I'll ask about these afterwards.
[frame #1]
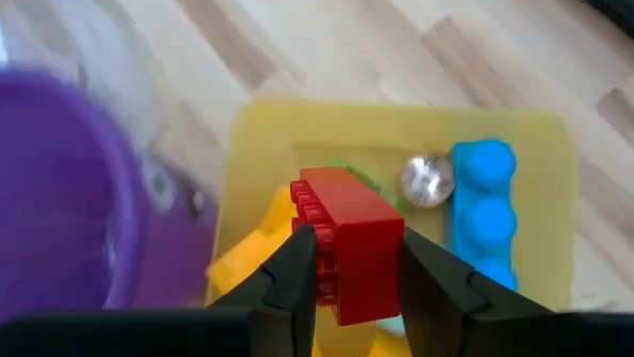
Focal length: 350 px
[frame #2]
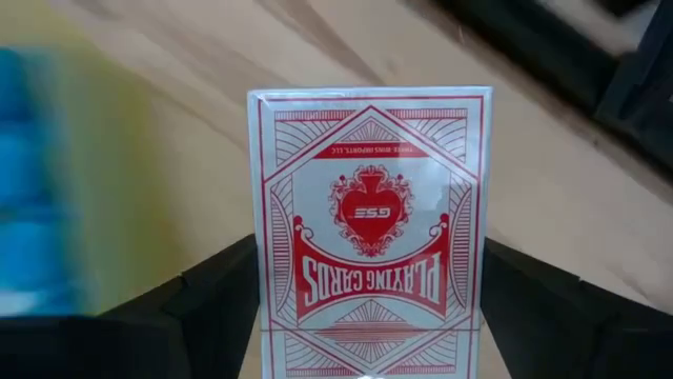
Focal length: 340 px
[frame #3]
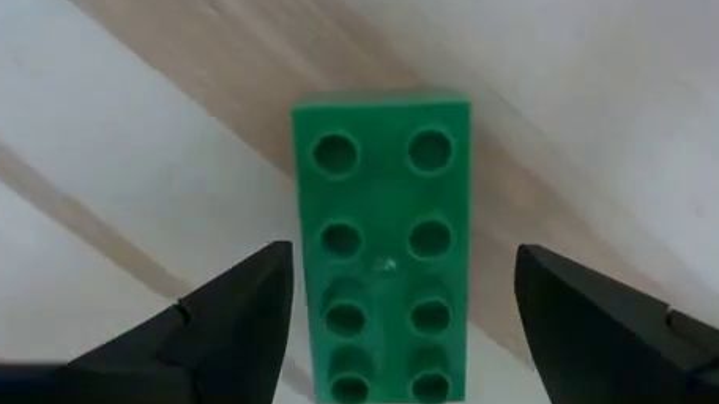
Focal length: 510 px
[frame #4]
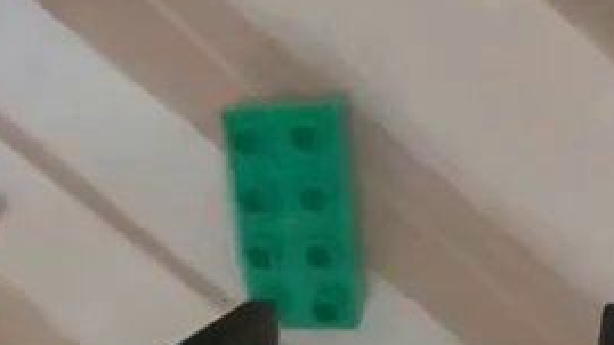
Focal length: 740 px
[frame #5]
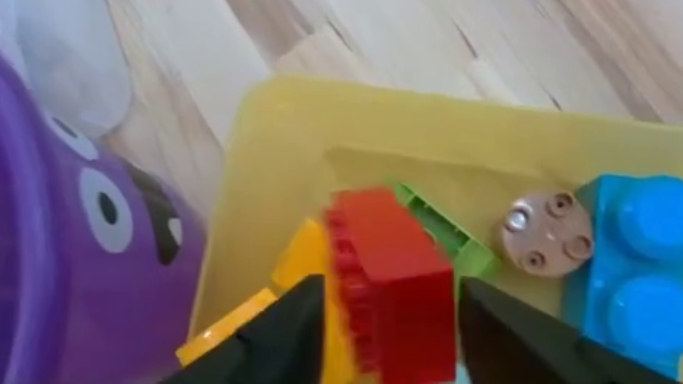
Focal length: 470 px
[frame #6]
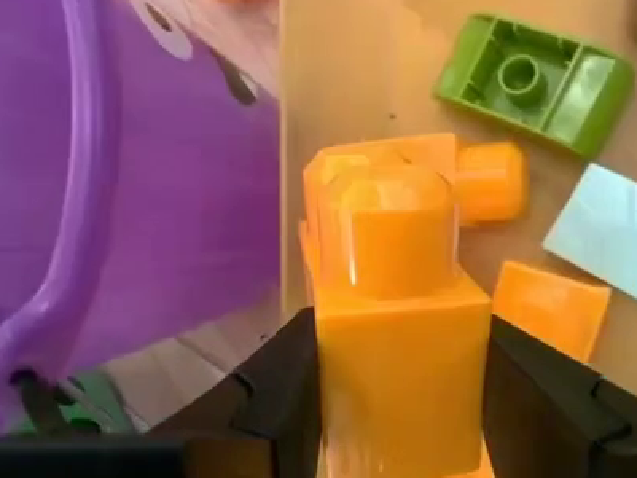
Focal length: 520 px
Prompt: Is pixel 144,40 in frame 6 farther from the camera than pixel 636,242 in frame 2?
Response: no

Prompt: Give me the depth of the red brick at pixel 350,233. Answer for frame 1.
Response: 92 mm

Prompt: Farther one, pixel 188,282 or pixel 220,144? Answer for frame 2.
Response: pixel 220,144

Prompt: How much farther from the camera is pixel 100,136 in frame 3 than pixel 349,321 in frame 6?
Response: 27 mm

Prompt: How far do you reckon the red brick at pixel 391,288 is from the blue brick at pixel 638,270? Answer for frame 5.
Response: 111 mm

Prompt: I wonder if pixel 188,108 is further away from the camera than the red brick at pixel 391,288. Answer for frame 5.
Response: yes

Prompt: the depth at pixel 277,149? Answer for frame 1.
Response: 236 mm

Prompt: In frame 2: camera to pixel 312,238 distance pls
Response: 96 mm

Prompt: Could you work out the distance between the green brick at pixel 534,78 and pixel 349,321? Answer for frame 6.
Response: 123 mm

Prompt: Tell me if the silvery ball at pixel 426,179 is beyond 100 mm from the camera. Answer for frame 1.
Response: yes

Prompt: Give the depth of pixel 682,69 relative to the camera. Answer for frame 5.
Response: 207 mm

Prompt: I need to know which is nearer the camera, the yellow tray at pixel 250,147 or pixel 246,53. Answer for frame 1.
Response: the yellow tray at pixel 250,147

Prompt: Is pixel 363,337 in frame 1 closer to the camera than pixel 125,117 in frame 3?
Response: no

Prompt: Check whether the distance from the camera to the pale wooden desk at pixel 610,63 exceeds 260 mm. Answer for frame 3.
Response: no

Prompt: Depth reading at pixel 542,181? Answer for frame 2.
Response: 171 mm

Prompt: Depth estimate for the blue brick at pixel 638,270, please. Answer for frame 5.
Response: 155 mm

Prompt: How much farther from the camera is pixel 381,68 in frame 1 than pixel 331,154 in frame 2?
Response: 176 mm

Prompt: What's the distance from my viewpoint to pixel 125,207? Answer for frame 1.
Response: 143 mm

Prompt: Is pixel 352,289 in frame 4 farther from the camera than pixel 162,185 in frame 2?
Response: yes

